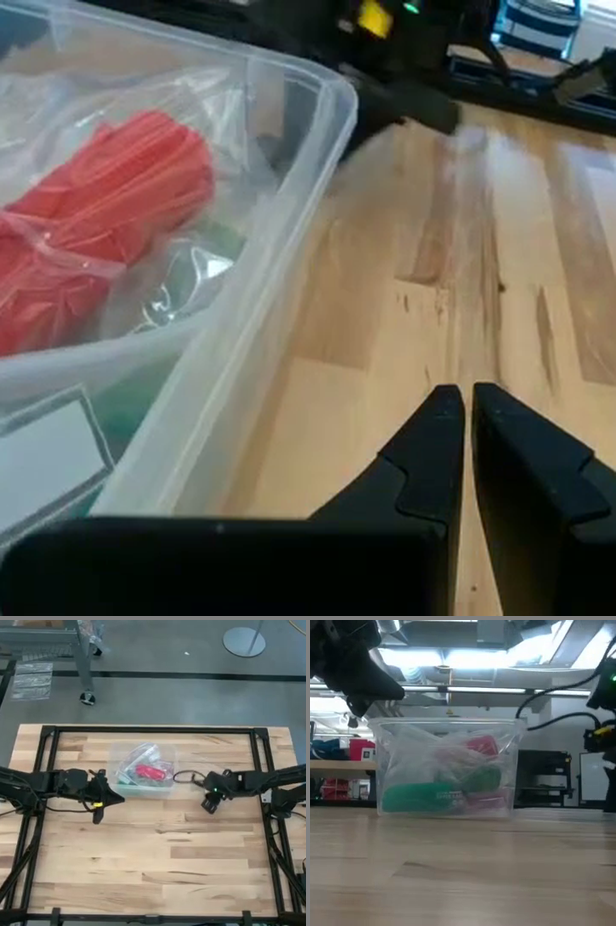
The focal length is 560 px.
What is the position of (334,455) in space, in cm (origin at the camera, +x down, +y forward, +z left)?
(7.6, 28.7, -1.5)

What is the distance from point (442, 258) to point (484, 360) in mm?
95

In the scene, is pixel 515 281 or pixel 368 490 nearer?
pixel 368 490

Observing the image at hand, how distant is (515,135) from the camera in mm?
544

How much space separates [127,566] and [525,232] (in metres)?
0.444

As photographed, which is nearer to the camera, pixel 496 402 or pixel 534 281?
pixel 496 402

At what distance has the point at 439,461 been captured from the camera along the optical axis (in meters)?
0.069

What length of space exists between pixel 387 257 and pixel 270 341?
0.114 meters

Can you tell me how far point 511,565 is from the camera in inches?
2.85

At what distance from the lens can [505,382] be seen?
0.324 meters

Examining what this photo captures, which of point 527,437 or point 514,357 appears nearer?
point 527,437

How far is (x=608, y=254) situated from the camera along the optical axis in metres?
0.418

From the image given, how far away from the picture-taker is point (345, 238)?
0.406 meters

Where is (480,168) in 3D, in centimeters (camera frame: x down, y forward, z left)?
(-12.9, 49.3, -15.9)

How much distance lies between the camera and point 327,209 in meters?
0.429

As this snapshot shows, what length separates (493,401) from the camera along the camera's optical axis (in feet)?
0.290

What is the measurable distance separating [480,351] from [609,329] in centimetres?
10.5

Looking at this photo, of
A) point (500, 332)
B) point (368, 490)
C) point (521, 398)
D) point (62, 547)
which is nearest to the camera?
point (62, 547)

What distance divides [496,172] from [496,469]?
464mm

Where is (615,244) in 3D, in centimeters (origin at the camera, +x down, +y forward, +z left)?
(-5.4, 43.1, -25.8)

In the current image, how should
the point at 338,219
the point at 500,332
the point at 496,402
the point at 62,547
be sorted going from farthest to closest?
1. the point at 338,219
2. the point at 500,332
3. the point at 496,402
4. the point at 62,547

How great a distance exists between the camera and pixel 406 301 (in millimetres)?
366

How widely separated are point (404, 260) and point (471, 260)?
0.052 meters
